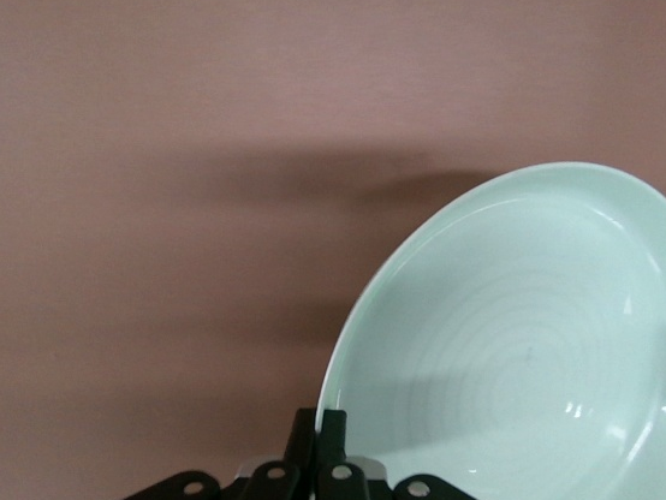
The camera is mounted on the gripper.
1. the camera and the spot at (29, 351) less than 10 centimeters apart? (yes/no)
No.
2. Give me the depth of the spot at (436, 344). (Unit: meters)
0.169 meters.
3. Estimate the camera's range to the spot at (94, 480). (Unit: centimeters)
32.7 centimeters.
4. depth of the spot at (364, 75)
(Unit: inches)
9.7 inches.
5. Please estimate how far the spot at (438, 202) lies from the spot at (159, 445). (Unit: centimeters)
24.5 centimeters.
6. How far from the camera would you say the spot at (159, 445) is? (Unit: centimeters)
31.6 centimeters.
